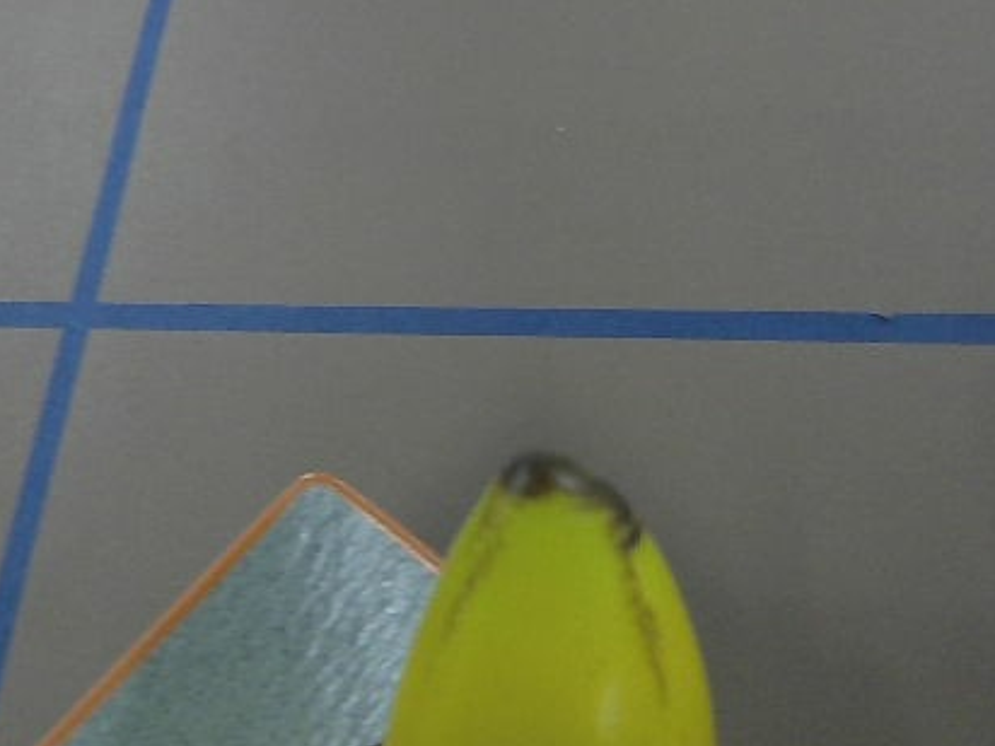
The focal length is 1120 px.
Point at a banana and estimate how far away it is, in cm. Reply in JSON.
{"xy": [554, 682], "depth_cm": 12.5}
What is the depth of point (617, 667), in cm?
12.6
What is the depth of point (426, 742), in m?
0.126
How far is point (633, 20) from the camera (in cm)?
41.7
